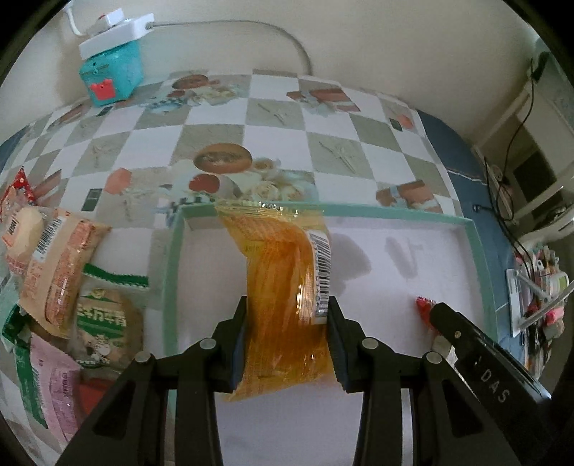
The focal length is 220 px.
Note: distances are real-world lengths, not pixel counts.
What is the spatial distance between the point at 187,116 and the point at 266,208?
18.0 centimetres

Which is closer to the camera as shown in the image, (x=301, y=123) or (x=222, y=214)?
(x=222, y=214)

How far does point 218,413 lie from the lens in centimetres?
10.9

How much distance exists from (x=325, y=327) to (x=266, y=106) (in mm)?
242

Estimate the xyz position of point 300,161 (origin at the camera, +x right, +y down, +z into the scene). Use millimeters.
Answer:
(14, -80, 197)

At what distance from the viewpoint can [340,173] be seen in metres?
0.201

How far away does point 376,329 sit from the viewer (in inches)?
5.92

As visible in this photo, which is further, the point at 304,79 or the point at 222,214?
the point at 304,79

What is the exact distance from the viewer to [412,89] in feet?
0.944

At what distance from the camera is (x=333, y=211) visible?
0.159 meters

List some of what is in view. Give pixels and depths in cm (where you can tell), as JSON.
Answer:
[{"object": "teal box", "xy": [111, 75]}, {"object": "orange snack packet", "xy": [283, 283], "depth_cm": 9.8}, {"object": "checked tablecloth", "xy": [215, 118], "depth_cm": 20.2}]

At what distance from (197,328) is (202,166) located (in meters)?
0.134

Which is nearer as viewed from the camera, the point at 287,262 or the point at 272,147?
the point at 287,262

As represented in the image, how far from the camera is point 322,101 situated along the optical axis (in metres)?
0.248

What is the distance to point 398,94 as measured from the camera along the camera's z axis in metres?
0.304

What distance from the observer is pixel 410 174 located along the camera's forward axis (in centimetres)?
22.6

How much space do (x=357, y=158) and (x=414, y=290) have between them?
0.479 feet

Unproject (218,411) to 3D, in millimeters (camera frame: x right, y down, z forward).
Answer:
(-44, 108, 110)
